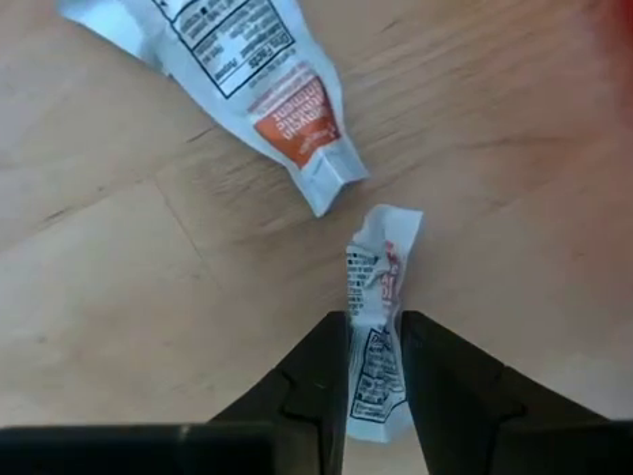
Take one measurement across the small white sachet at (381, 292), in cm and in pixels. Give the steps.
Real size ≈ 5.6 cm
Edge pixels: (373, 441), (386, 204)
Size in pixels = √((386 - 373)² + (441 - 204)²) = 237 px
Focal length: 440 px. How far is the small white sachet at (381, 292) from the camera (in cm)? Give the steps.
Distance = focal length × real size / size in pixels = 440 × 5.6 / 237 = 10.4 cm
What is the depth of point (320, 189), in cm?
9.5
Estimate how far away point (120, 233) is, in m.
0.093
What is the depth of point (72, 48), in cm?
8.6
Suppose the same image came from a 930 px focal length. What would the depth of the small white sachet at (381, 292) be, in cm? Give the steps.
Distance = focal length × real size / size in pixels = 930 × 5.6 / 237 = 22.0 cm
